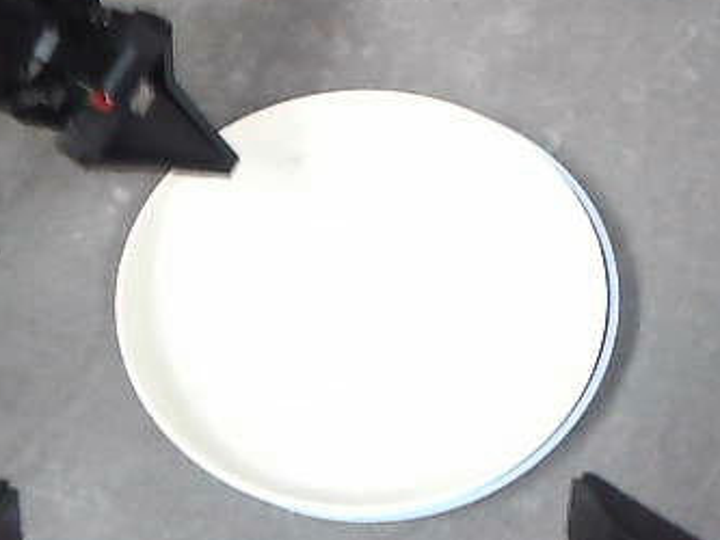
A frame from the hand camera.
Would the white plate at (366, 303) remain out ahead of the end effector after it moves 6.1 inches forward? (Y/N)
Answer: Y.
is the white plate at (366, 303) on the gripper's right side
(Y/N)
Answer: Y.
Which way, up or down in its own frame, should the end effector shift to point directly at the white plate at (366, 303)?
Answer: Down.
